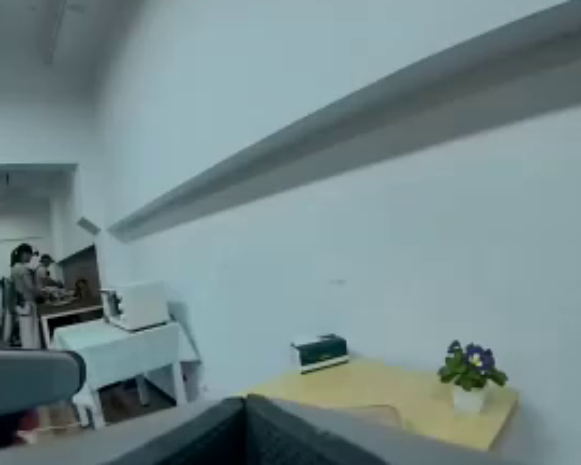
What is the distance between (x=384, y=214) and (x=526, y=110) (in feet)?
1.48

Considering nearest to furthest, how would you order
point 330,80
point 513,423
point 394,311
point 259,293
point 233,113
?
point 513,423, point 330,80, point 394,311, point 233,113, point 259,293

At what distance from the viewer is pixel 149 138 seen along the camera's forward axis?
170.7cm

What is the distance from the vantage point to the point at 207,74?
125.5cm

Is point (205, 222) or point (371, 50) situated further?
point (205, 222)

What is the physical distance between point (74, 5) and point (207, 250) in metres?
2.23

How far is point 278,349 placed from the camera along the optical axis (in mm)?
1285

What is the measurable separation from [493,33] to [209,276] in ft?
4.91

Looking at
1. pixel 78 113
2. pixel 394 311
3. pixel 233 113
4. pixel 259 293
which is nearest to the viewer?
pixel 394 311

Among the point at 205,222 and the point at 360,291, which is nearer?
the point at 360,291

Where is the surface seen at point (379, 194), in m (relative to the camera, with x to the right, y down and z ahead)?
(0.262, -0.110, 0.947)

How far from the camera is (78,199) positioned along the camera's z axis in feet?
8.26

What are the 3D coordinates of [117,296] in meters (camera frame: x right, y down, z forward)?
(-0.941, 0.349, 1.600)

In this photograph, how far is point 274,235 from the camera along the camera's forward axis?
4.175ft

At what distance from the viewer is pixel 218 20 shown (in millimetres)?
1184

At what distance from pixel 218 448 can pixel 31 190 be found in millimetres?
5255

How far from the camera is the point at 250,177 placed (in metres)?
1.35

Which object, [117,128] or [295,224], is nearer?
[295,224]

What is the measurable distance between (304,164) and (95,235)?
240.9cm

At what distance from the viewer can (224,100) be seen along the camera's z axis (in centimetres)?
117.7

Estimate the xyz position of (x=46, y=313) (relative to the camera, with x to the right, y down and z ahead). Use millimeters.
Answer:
(-2519, 843, 2761)

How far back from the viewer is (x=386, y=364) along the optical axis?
2.973ft

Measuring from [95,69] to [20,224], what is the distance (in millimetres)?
2771
